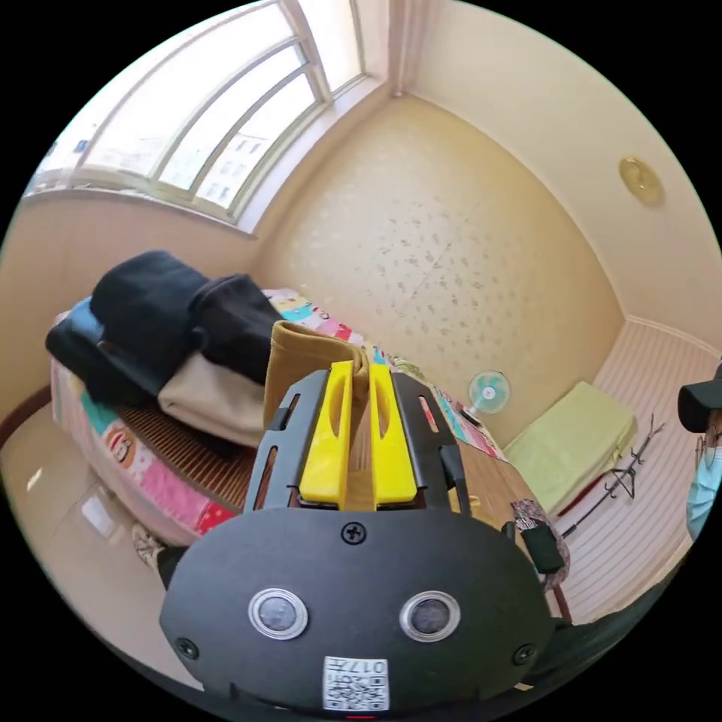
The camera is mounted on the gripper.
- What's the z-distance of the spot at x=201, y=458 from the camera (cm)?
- About 33 centimetres
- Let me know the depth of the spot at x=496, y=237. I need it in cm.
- About 161 centimetres
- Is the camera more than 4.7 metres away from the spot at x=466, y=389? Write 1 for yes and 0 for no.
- 0
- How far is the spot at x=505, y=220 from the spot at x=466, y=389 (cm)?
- About 180 centimetres
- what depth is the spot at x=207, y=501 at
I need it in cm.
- About 27 centimetres
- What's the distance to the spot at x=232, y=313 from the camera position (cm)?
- About 30 centimetres
